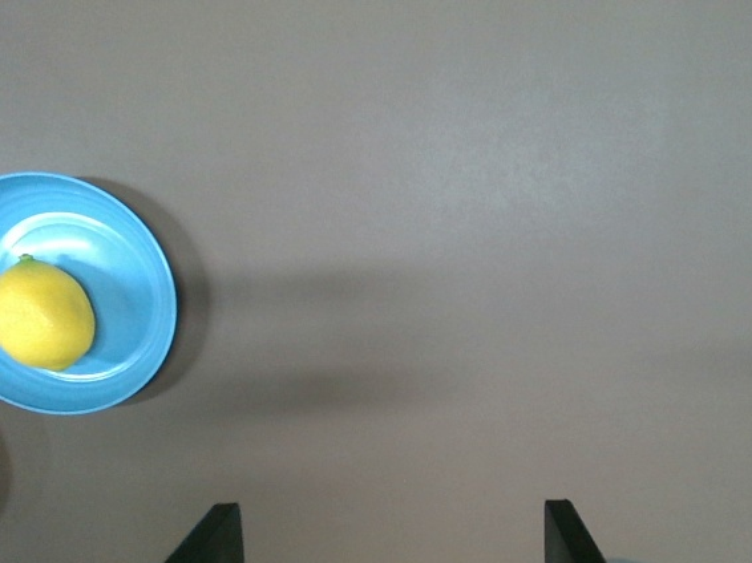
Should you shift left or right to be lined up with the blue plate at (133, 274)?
Hmm, left.
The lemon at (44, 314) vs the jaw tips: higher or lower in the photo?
The lemon at (44, 314) is higher in the photo.
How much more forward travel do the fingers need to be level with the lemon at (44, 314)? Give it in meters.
Estimated 0.224 m.
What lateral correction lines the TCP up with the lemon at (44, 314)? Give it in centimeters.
Just about 27.3 cm left.
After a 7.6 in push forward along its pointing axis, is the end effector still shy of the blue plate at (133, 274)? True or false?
true
